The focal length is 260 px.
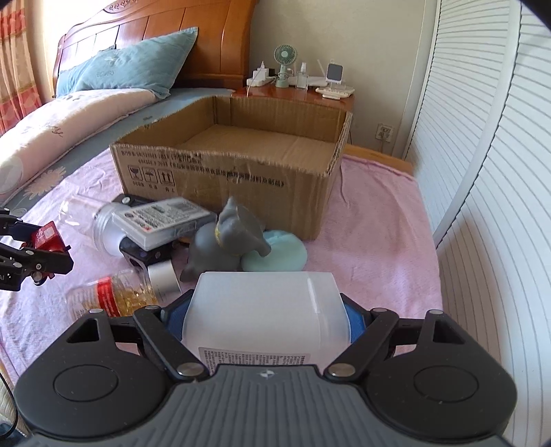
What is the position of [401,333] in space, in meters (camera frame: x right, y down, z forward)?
(0.049, 0.036, 0.082)

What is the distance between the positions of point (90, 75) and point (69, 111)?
549 millimetres

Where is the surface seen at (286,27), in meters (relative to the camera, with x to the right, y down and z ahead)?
(0.087, -1.008, 0.935)

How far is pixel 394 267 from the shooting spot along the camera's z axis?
23.1 centimetres

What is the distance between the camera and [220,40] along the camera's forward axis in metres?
0.909

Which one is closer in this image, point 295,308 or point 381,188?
point 295,308

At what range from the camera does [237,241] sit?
0.612ft

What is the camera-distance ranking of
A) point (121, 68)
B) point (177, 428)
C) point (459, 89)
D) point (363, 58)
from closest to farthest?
1. point (177, 428)
2. point (459, 89)
3. point (121, 68)
4. point (363, 58)

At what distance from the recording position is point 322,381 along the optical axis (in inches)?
2.06

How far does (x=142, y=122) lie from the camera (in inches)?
29.19

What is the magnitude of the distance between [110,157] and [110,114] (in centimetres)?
50.7

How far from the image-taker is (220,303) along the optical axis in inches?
4.27

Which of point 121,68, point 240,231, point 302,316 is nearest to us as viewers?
point 302,316

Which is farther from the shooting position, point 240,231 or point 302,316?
point 240,231

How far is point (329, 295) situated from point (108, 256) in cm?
22.8

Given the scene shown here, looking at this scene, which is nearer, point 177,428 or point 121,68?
point 177,428

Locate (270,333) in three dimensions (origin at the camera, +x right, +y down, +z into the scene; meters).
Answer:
(0.001, 0.040, 0.099)

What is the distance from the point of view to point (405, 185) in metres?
0.347

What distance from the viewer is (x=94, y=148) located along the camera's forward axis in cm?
60.7

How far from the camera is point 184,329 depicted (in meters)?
0.101

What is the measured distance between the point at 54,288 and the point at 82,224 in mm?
77

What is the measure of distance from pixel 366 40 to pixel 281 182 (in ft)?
3.900

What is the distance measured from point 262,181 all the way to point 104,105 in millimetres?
833
